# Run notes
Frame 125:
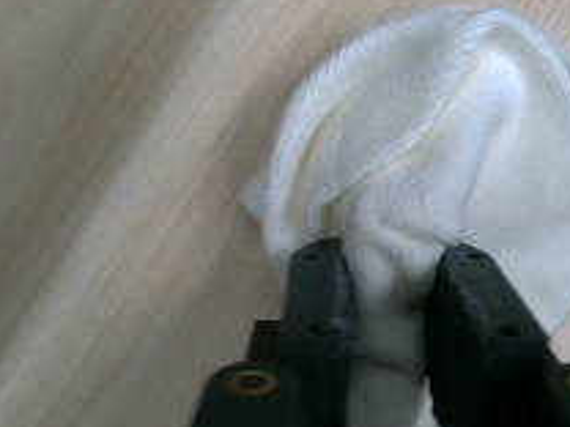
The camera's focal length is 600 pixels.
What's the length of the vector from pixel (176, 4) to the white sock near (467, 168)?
Around 6.7 cm.
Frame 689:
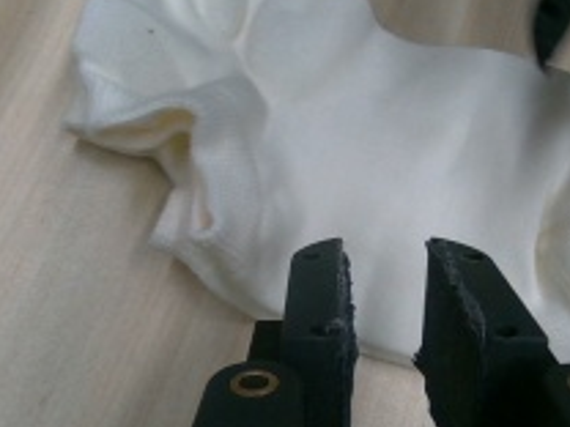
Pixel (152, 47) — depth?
Around 14.8 cm.
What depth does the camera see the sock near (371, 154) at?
Around 15.6 cm.
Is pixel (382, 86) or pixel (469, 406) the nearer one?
Pixel (469, 406).
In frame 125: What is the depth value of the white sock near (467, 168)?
Around 9.8 cm.
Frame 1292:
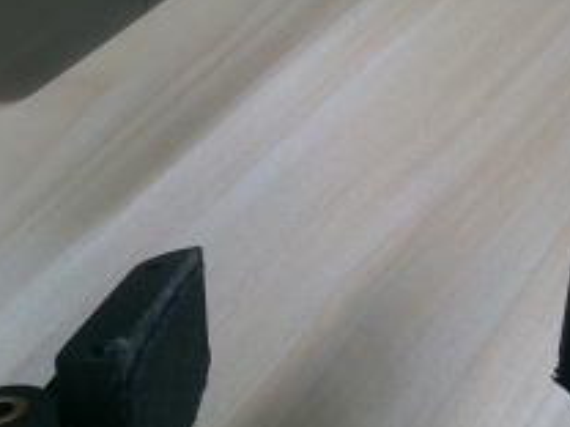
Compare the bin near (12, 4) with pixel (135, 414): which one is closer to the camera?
Pixel (135, 414).
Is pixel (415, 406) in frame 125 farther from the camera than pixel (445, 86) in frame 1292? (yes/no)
No.
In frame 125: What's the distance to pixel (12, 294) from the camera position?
Around 11.3 cm.
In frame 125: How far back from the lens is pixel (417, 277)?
Around 9.3 cm.
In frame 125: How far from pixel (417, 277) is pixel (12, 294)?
Around 7.4 cm.
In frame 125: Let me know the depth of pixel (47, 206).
Around 11.5 cm.
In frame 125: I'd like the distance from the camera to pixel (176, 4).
Around 12.3 cm.
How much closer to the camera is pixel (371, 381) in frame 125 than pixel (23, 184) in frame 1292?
7.5 cm.
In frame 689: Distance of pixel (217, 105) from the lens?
Around 13.7 cm.
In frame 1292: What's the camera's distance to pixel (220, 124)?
Around 18.3 cm.
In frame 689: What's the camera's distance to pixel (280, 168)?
Around 15.3 cm.
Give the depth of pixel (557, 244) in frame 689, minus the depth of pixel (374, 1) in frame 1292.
-7.1 cm.
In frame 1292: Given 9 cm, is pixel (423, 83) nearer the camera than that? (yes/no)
No.
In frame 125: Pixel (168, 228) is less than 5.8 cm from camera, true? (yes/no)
No.
